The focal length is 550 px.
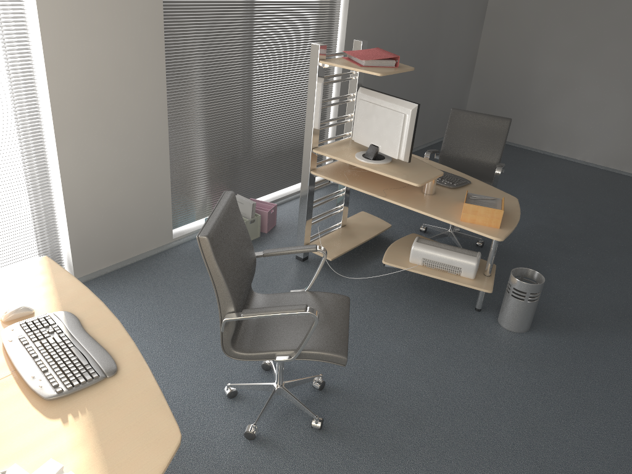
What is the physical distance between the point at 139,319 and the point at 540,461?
2337mm

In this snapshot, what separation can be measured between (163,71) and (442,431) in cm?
277

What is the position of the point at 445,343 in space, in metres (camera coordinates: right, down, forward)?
(0.80, 0.66, 3.37)

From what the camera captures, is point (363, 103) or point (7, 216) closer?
point (7, 216)

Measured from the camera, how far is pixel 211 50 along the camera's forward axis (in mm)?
3938

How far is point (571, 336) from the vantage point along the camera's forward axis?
355cm

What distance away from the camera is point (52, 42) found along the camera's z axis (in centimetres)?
299

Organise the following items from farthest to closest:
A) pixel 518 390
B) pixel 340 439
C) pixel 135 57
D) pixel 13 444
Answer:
pixel 135 57 → pixel 518 390 → pixel 340 439 → pixel 13 444

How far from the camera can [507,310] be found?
352cm

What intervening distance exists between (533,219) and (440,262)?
2.12m

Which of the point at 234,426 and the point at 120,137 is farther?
the point at 120,137

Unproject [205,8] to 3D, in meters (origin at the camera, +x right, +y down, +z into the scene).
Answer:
(-0.76, -1.58, 3.78)

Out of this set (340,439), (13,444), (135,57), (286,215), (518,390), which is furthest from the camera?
(286,215)

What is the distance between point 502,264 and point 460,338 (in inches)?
45.8

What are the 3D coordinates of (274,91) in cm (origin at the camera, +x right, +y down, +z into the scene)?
(-35, -123, 461)

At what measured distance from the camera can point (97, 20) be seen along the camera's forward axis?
3.14 metres

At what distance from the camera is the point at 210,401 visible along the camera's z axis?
9.13 ft

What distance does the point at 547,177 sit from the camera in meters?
6.36

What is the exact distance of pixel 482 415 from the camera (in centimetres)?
285

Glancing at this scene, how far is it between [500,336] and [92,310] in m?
2.47

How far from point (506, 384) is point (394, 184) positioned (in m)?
1.44

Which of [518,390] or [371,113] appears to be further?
[371,113]

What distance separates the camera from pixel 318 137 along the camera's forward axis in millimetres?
3741
